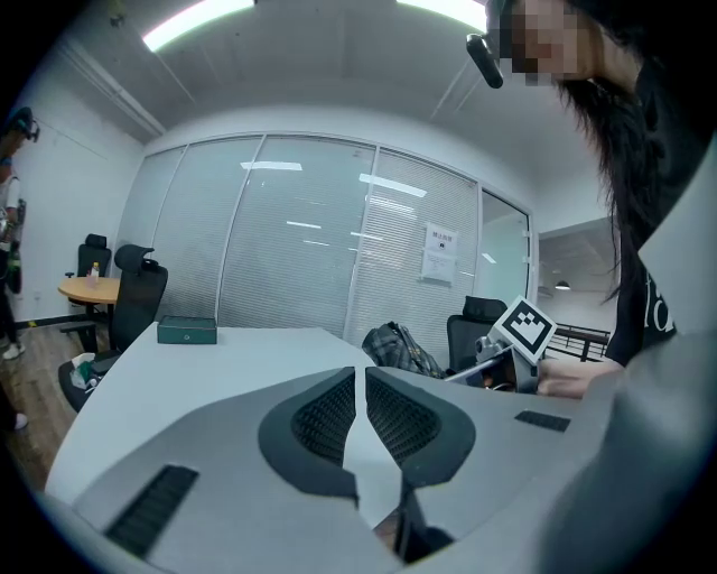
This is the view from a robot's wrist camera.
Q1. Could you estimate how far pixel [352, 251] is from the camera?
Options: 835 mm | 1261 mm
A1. 1261 mm

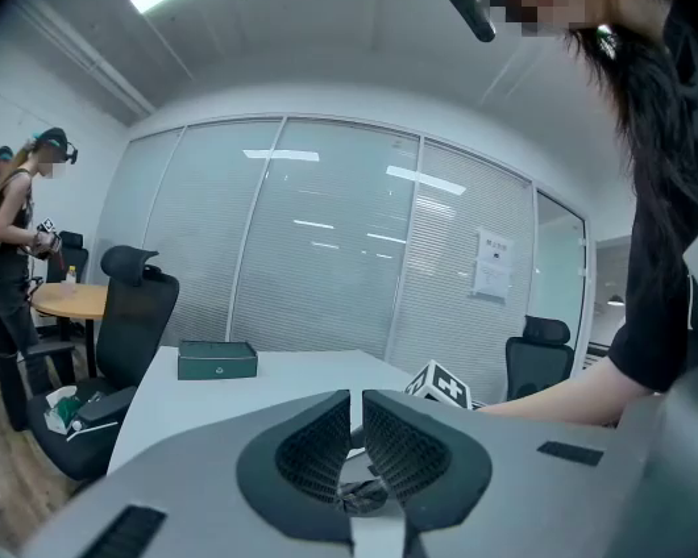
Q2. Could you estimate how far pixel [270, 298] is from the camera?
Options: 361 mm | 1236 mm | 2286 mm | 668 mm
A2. 1236 mm

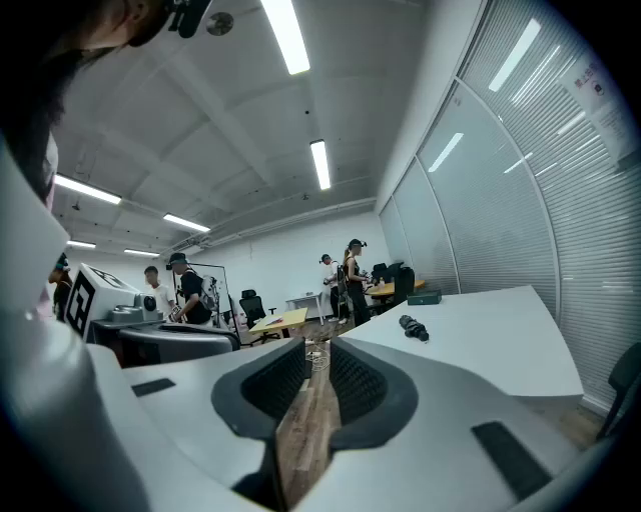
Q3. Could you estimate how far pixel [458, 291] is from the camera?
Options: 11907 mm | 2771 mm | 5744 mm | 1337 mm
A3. 1337 mm

